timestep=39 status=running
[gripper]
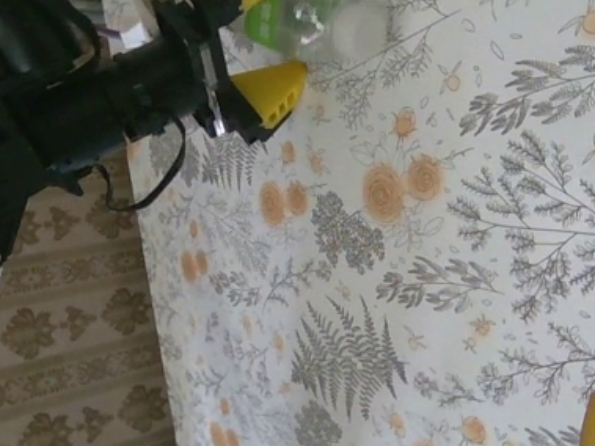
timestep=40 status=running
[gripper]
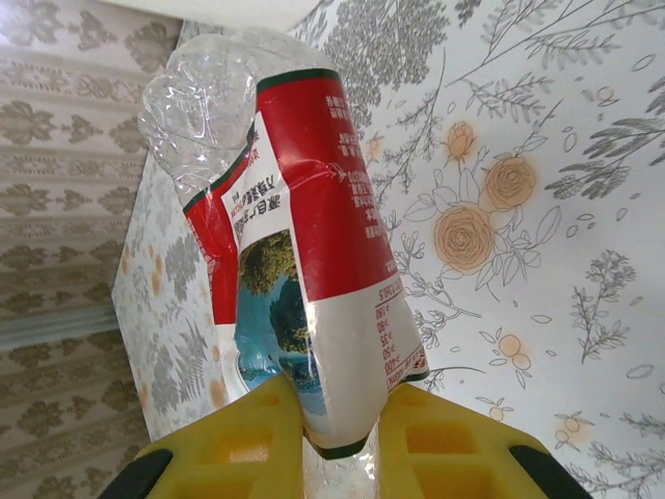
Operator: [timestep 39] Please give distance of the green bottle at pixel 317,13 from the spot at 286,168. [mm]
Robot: 140 millimeters
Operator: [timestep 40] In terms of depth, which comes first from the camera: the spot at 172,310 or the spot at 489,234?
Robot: the spot at 489,234
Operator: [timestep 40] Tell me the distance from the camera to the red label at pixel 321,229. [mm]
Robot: 70 millimeters
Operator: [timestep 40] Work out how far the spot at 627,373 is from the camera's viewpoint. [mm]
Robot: 182 millimeters
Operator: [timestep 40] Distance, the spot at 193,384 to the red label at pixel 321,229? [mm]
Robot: 574 millimeters
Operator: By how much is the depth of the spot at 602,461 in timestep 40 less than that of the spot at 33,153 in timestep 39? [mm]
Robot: 163 millimeters
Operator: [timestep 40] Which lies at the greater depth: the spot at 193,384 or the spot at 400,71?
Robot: the spot at 193,384
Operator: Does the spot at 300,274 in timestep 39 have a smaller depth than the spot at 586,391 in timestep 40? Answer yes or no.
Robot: no
